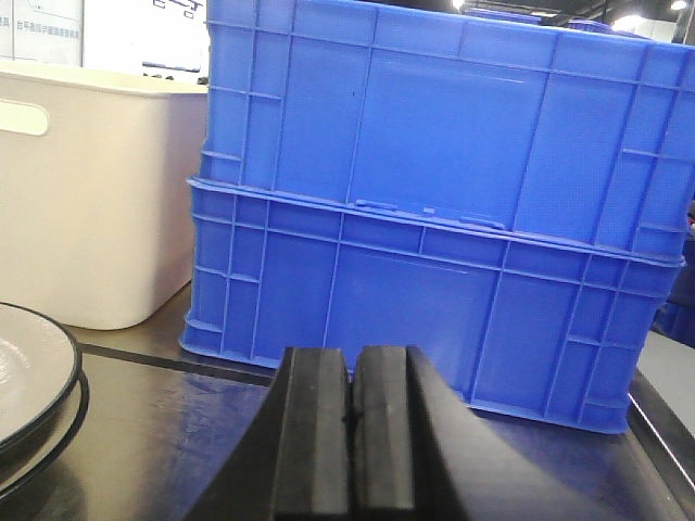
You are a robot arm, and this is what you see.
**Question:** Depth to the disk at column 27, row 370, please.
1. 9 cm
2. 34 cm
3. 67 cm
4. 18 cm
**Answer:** 2. 34 cm

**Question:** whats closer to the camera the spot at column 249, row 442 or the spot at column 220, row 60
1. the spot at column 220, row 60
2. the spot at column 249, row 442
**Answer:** 2. the spot at column 249, row 442

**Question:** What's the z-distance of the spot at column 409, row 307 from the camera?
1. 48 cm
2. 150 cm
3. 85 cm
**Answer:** 1. 48 cm

